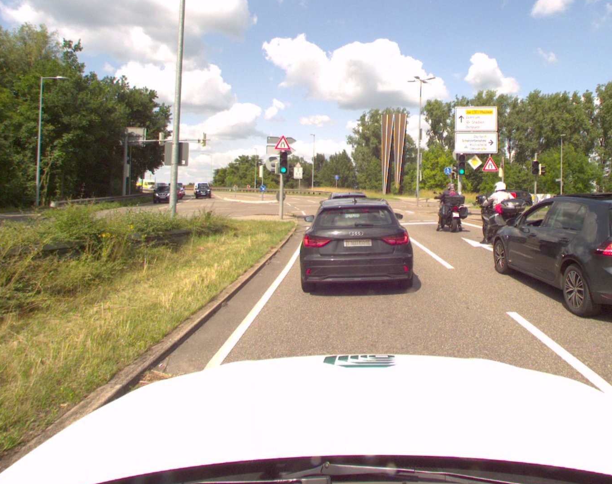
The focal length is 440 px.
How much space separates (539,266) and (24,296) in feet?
24.1

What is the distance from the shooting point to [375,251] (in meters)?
6.24

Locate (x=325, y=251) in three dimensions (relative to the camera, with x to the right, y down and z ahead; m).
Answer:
(0.33, 0.11, 6.36)

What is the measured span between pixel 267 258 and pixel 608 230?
674cm

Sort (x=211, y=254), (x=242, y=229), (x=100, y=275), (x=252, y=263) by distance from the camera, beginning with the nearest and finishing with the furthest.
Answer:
(x=100, y=275), (x=252, y=263), (x=211, y=254), (x=242, y=229)

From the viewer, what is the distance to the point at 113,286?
20.8 ft

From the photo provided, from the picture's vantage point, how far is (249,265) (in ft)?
28.7

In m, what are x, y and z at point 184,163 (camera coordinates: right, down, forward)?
(-3.03, -2.03, 11.44)

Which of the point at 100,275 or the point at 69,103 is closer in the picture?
the point at 100,275

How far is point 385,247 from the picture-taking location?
20.9 ft

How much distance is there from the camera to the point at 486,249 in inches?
412

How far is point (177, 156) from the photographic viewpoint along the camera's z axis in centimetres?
1136

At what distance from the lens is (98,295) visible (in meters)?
5.87

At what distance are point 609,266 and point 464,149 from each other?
1910 centimetres

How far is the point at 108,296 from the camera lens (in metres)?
6.05

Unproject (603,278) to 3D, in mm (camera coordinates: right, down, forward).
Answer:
(3321, 408, 4607)

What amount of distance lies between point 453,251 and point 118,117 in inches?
1271

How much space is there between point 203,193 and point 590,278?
50.7m

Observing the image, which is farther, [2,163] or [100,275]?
[2,163]

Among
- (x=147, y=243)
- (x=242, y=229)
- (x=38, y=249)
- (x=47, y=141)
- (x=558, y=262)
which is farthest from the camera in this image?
(x=47, y=141)

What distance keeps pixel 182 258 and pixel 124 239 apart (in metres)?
1.45

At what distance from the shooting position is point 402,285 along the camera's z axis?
6360mm

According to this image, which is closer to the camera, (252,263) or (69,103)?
(252,263)
